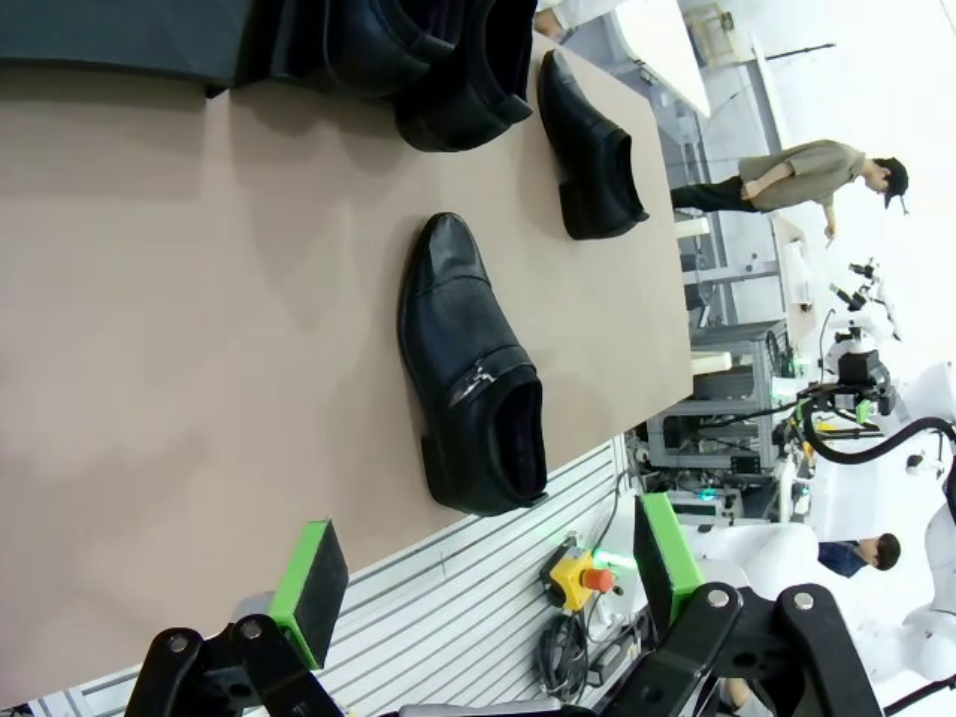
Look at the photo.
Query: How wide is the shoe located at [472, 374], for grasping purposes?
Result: Width-wise, the shoe located at [472, 374] comes in at 3.9 inches.
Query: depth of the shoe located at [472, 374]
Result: Seen from the camera, the shoe located at [472, 374] lies at a depth of 17.3 inches.
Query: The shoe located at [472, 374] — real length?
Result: A ruler laid along the shoe located at [472, 374] would read about 10.5 inches.
